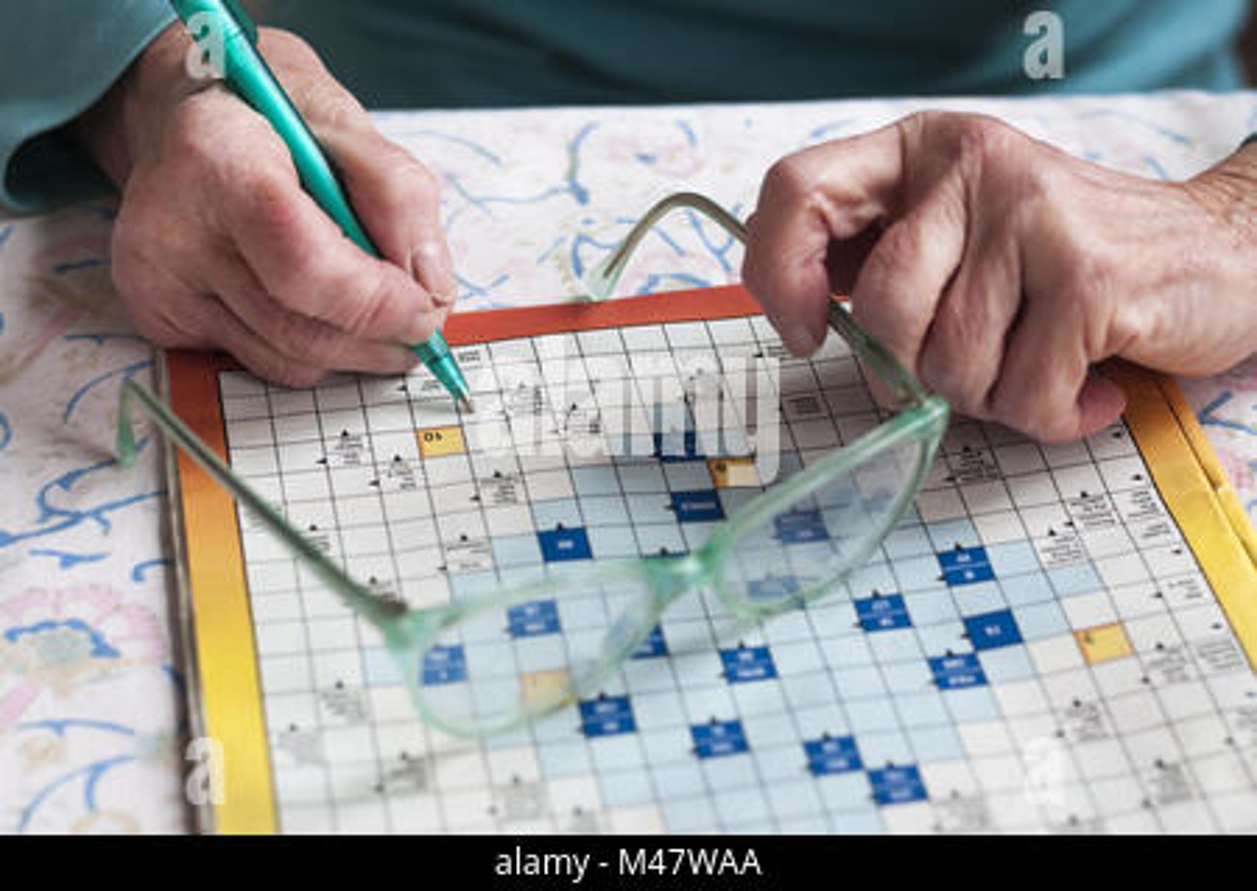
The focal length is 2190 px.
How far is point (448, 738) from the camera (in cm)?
48.2
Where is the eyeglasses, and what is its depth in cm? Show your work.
Pixel: (627, 596)
Opposite edges: (364, 618), (923, 473)
Size in the image = sqrt((923 - 364)**2 + (618 - 473)**2) = 577 px
Physical size ~ 13.0 cm
Depth = focal length * physical size / size in the image = 2190 * 13.0 / 577 = 49.3 cm
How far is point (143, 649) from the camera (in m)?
0.500
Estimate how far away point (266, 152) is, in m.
0.542
